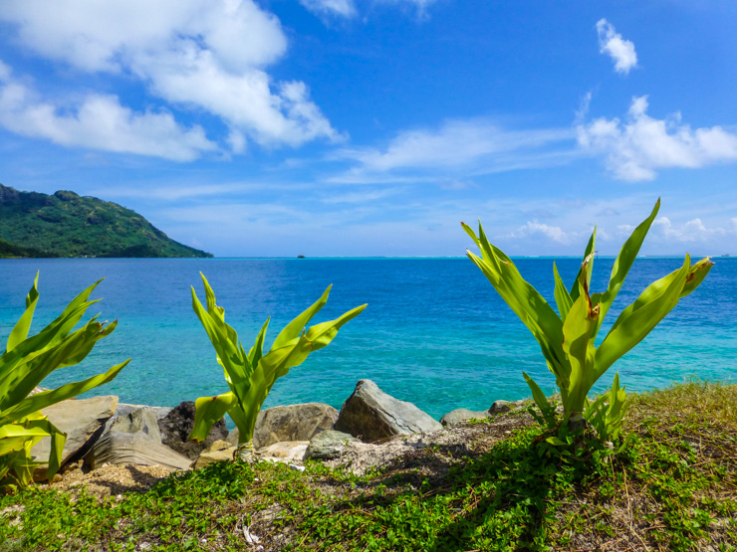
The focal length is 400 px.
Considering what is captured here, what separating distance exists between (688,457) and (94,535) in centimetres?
375

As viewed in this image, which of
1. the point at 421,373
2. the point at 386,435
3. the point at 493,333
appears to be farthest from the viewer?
the point at 493,333

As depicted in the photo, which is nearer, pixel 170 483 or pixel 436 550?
pixel 436 550

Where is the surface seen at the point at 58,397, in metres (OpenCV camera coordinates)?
(-2.34, 0.92, 3.01)

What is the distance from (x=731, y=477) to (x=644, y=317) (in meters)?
1.17

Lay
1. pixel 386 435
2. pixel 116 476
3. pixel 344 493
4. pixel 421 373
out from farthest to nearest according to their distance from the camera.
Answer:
pixel 421 373 > pixel 386 435 > pixel 116 476 > pixel 344 493

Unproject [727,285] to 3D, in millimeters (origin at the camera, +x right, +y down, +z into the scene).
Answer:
(40721, 1130, 45281)

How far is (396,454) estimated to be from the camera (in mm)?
3303

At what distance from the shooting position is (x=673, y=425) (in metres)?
2.94

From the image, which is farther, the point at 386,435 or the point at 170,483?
the point at 386,435

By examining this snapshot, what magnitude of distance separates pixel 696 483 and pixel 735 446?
24.5 inches

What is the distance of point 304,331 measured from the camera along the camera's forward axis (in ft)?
10.7

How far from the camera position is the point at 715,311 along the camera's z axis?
23.9m

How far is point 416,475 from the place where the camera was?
9.43ft

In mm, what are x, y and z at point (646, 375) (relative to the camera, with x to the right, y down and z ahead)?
(7354, 2631, 10547)

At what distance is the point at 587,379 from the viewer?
2.44 metres

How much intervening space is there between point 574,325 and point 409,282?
53189mm

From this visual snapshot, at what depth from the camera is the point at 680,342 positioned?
48.9ft

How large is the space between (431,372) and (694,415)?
879cm

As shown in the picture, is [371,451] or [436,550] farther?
[371,451]

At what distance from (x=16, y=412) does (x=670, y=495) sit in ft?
14.3

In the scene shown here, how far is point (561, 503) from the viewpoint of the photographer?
229 cm

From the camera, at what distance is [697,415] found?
306 cm
